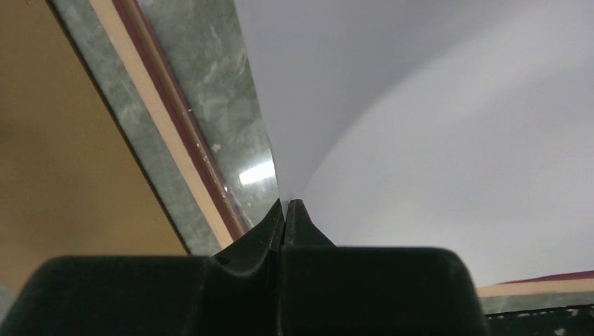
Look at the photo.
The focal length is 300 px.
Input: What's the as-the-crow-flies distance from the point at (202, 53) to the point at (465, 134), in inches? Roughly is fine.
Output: around 8 in
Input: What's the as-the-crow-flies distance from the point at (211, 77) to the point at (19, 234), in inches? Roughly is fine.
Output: around 13 in
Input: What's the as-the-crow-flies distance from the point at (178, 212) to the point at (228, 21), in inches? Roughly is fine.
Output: around 7 in
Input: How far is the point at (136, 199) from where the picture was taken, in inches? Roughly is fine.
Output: around 12 in
